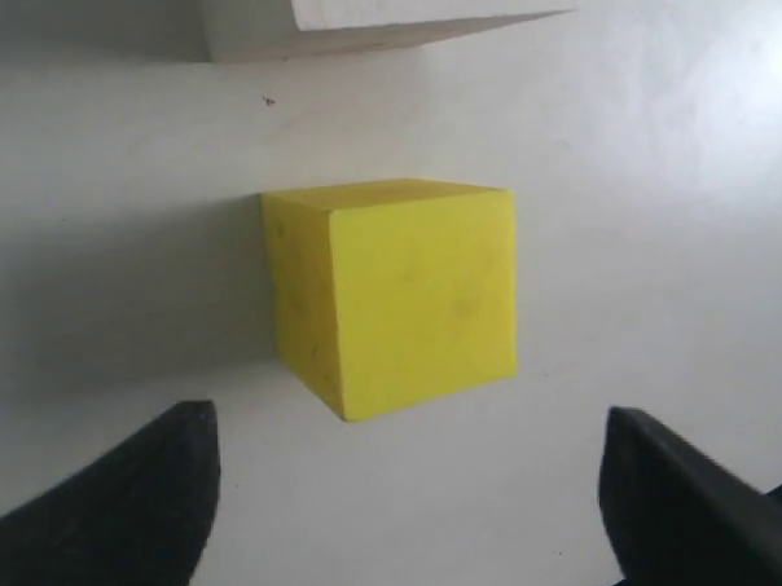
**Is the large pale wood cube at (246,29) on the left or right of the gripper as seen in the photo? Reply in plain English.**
Relative to the gripper, the large pale wood cube at (246,29) is on the left.

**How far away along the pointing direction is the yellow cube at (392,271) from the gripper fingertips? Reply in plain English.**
Along where the gripper points, the separation between its tips and the yellow cube at (392,271) is 6.3 centimetres.

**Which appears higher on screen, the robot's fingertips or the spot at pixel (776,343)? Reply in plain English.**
In the image, the spot at pixel (776,343) appears higher than the robot's fingertips.

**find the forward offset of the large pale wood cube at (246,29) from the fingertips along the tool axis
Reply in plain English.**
The approach-axis offset between the TCP and the large pale wood cube at (246,29) is 7.3 centimetres.

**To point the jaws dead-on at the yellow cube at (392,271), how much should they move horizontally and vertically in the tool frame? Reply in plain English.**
Before approaching the yellow cube at (392,271), the arm must first move 0.7 centimetres left and 1.4 centimetres up.

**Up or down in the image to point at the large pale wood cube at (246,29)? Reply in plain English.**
From the wrist cam's viewpoint, getting the tool on the large pale wood cube at (246,29) means going up.

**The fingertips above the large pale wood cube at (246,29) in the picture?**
No.

